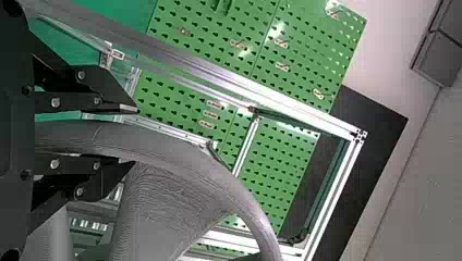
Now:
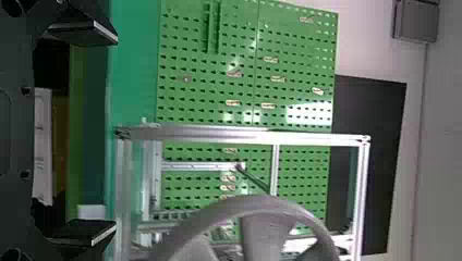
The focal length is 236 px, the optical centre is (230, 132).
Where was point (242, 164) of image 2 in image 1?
[214, 143]
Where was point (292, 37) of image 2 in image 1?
[311, 28]
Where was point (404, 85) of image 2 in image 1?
[406, 120]
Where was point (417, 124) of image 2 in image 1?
[403, 163]
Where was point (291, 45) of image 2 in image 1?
[307, 35]
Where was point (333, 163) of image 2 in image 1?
[308, 175]
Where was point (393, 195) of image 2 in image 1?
[356, 225]
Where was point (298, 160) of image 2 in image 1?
[274, 158]
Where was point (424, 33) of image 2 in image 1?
[444, 76]
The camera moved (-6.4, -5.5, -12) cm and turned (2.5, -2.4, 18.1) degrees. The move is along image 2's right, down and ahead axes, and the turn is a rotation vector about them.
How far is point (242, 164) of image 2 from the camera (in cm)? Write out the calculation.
In image 1: (214, 143)
Lens distortion: small
Corrected for the turn = (214, 143) rotated by (-2.5, 2.4, -18.1) degrees = (230, 156)
Parallax in x = 230 - 242 = -12 px
Pixels from centre = 230 - 230 = 0 px
Depth = (focal length * move right - pixels from centre * move ahead) / parallax = (236 * (-6.4) - 0 * (-12)) / (-12) = (-1510.4 - 0) / (-12) = -1510.4 / (-12) = 125.9 cm
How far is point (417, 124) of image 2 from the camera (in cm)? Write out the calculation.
In image 1: (403, 163)
Lens distortion: small
Corrected for the turn = (403, 163) rotated by (-2.5, 2.4, -18.1) degrees = (422, 116)
Parallax in y = 116 - 124 = -8 px, too small to triangulate
Estimated depth ~ 169.8 cm
